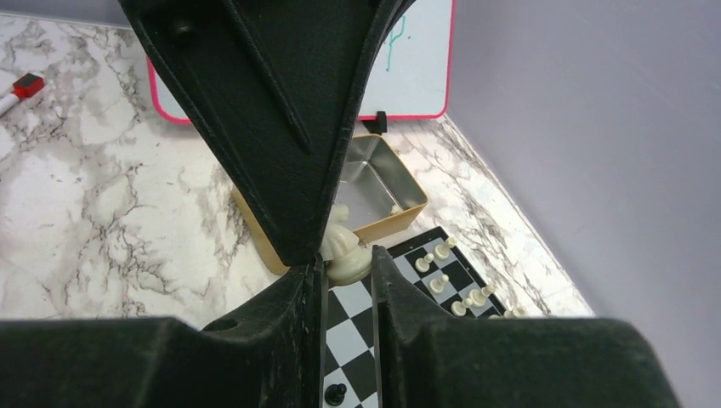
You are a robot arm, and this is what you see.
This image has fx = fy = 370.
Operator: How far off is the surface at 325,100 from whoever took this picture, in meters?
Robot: 0.106 m
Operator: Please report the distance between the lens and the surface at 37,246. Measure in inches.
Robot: 11.5 in
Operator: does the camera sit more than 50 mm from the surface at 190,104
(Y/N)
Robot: Y
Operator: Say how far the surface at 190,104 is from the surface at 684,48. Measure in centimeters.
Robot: 49.9 cm
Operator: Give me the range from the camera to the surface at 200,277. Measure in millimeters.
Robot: 326 mm
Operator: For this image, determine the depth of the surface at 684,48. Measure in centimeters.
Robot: 38.3 cm
